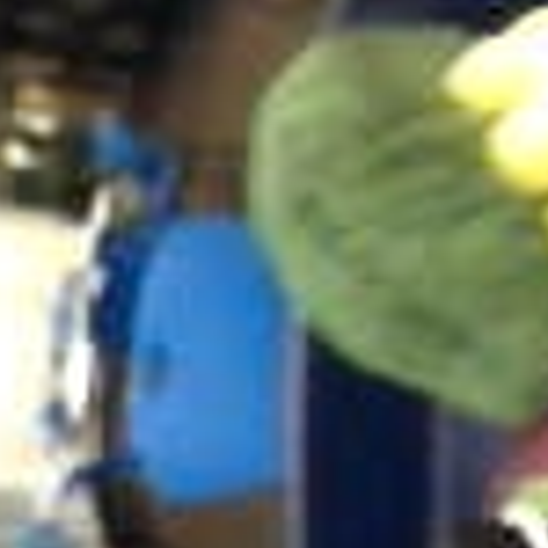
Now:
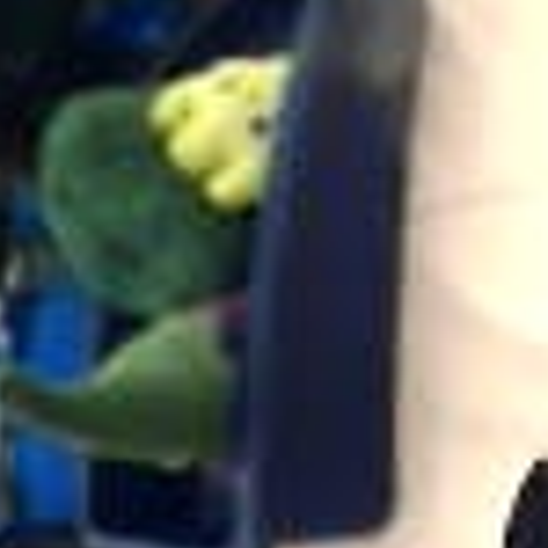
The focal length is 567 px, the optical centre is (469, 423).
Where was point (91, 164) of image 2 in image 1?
[360, 181]
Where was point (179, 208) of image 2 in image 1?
[525, 259]
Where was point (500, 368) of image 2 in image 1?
out of view
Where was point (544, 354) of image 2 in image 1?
out of view
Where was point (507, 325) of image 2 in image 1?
out of view
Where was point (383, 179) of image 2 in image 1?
out of view
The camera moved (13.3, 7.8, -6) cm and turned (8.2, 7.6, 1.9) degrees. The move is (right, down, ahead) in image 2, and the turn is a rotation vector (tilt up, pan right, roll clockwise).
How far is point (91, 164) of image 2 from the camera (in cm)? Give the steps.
In image 1: (360, 181)
Lens distortion: too large to triangulate
Depth by eye ≈ 23.8 cm
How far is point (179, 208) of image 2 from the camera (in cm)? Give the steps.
In image 1: (525, 259)
Lens distortion: too large to triangulate
Depth by eye ≈ 25.2 cm
